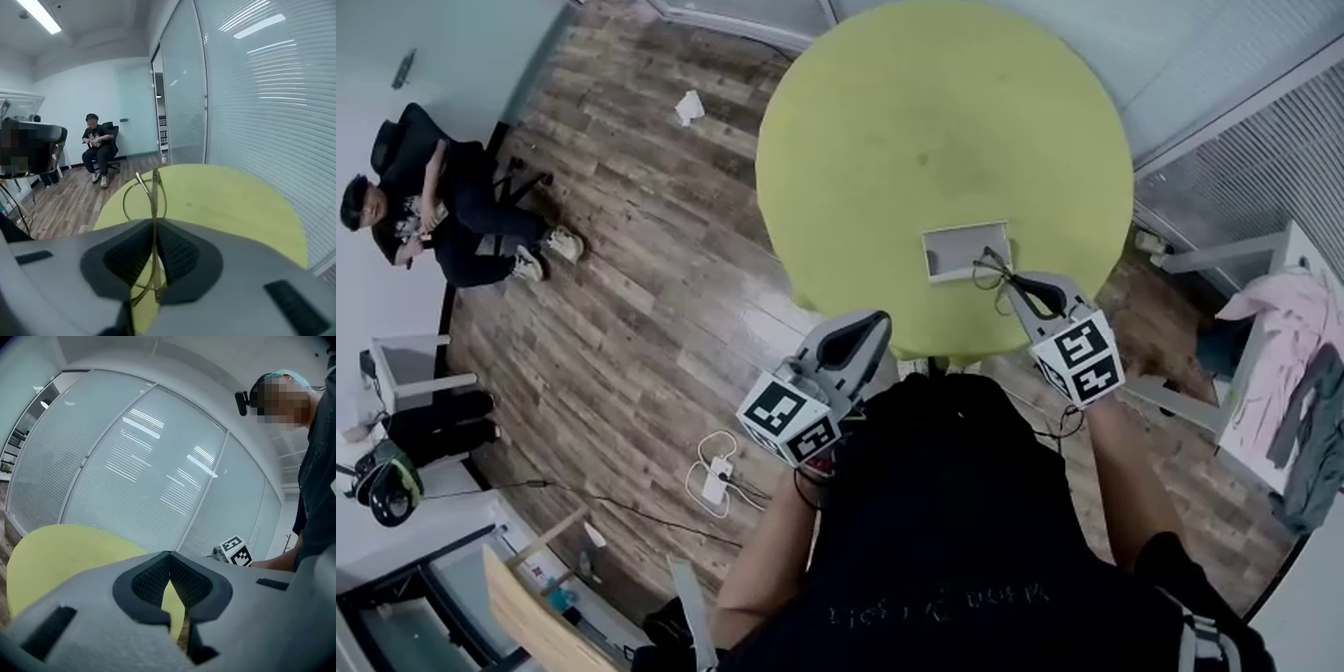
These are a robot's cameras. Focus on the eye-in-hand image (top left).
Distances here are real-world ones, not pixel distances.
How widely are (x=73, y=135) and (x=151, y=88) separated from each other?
211.6 cm

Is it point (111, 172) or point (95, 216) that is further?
point (111, 172)

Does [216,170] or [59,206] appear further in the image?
[59,206]

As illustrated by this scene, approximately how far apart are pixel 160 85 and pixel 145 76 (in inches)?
16.21

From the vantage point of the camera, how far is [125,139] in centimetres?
244.4

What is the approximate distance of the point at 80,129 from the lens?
6.701 feet

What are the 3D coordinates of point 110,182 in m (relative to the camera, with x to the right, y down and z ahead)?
(-0.970, 0.263, 1.797)

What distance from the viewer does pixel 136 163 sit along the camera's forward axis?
97.20 inches

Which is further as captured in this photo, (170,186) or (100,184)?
(100,184)

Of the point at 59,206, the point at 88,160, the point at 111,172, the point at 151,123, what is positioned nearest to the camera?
the point at 59,206

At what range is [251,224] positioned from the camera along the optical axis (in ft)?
1.069

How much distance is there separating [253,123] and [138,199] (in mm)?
681

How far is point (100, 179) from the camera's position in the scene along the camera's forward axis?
1.888 meters

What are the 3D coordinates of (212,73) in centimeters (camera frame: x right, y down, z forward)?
(33.9, -66.8, 65.5)

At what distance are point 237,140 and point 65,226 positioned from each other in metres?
1.836

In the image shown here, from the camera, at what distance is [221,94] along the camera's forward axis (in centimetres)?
65.9

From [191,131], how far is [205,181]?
2.446 feet

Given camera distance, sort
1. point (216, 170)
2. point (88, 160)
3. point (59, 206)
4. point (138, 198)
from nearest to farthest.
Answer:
1. point (138, 198)
2. point (216, 170)
3. point (59, 206)
4. point (88, 160)

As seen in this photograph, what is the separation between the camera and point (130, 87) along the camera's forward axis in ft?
6.677

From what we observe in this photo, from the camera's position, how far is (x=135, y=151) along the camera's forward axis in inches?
103.89

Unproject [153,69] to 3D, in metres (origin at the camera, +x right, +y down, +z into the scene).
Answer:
(-0.261, -2.149, 2.004)

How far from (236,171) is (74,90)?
3.105m

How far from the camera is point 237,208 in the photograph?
1.283 feet
